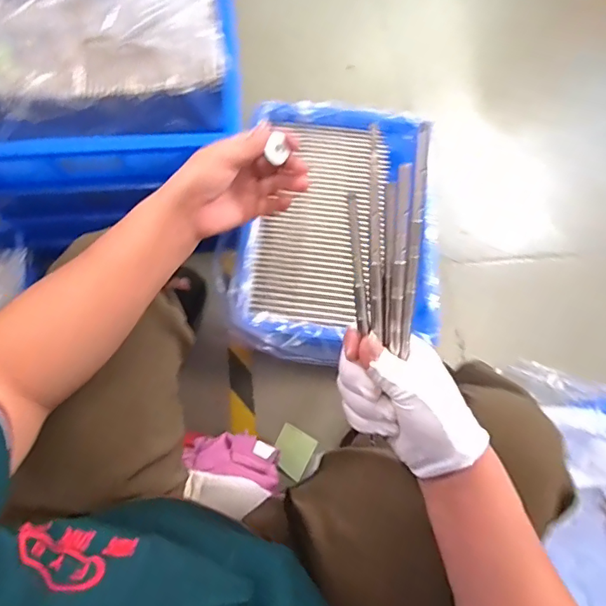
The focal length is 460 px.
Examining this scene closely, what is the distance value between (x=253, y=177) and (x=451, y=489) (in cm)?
30.5

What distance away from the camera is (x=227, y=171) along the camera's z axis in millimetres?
396

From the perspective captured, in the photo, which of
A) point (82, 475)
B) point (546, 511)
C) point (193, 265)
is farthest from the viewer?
point (193, 265)

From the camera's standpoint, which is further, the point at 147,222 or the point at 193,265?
the point at 193,265

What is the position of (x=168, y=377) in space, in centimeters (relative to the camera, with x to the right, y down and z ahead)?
(-15.4, 8.0, 51.4)

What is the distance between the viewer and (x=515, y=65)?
1.172m

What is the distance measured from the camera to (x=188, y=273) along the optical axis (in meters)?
0.858

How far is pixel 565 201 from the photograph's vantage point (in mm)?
1132

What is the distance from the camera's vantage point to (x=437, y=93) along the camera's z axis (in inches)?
45.85

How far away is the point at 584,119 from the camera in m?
1.120

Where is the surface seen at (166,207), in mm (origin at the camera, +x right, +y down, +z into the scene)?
(-123, -86, 386)

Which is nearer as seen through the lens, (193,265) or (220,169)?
(220,169)

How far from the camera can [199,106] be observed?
581 mm

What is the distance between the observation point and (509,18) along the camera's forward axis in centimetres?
118.5

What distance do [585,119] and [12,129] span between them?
1.197 metres

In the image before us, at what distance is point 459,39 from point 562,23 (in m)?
0.244

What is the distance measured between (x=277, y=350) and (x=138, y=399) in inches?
11.26

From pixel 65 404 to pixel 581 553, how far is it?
0.892 meters

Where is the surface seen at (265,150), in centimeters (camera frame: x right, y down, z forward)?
(-3.6, -14.4, 41.2)

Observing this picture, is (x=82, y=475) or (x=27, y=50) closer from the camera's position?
(x=82, y=475)

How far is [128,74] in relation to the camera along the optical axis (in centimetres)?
55.2

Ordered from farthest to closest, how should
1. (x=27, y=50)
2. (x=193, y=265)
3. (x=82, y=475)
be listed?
1. (x=193, y=265)
2. (x=27, y=50)
3. (x=82, y=475)

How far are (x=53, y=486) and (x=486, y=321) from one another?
35.24 inches
